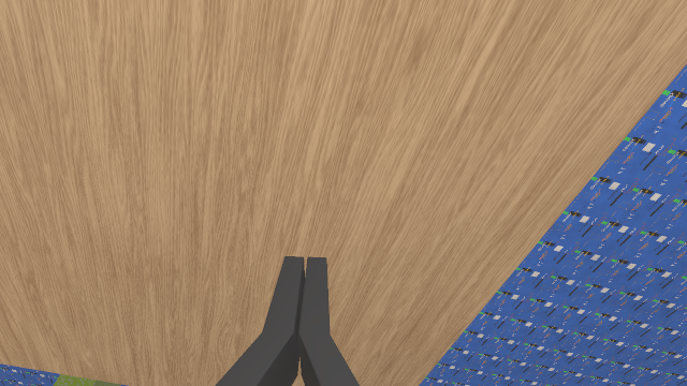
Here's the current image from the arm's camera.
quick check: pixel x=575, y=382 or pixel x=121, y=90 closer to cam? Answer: pixel x=121, y=90
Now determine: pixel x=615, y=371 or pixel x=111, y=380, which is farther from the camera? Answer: pixel x=615, y=371
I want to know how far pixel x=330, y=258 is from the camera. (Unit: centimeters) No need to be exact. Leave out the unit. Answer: 53
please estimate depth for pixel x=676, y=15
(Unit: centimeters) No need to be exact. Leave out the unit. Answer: 32
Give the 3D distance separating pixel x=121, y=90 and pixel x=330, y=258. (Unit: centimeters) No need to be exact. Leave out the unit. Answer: 30
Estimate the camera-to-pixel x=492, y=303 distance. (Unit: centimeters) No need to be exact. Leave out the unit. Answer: 178
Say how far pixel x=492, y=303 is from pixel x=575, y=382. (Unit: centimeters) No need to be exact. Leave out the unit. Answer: 87
